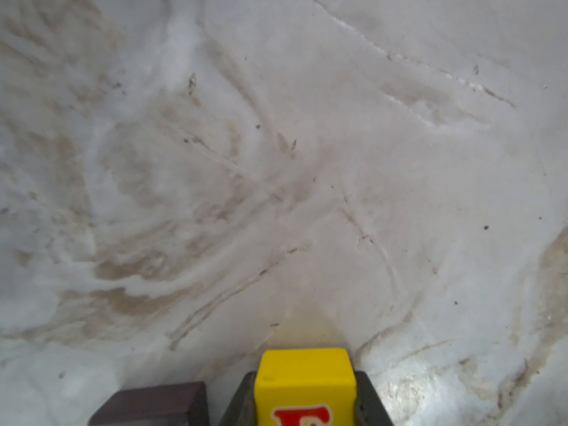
Q: How far back from the lens is the spot at (x=257, y=161)?
1: 53 mm 2: 174 mm 3: 29 mm 4: 96 mm
A: 4
Q: Could you estimate how far the spot at (x=146, y=308) is from the camera?
1: 298 mm 2: 98 mm 3: 171 mm
A: 2
Q: How far from the spot at (x=139, y=212) is the spot at (x=119, y=80)?
1: 59 mm 2: 40 mm 3: 125 mm 4: 86 mm
A: 2
Q: Give the depth of the spot at (x=119, y=80) relative to the camera.
1: 98 mm 2: 155 mm
A: 1
